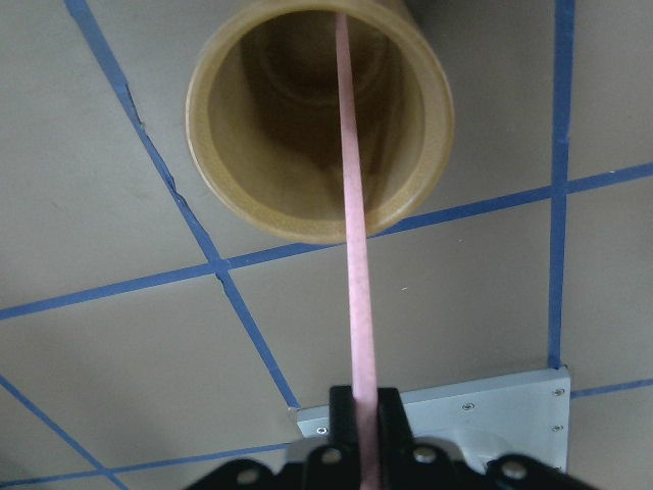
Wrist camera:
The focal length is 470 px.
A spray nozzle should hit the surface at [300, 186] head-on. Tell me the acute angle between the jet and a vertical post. 90 degrees
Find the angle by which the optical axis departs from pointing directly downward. 38 degrees
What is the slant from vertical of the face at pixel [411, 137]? 0 degrees
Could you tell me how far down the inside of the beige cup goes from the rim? 118 mm
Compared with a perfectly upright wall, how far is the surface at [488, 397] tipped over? 88 degrees
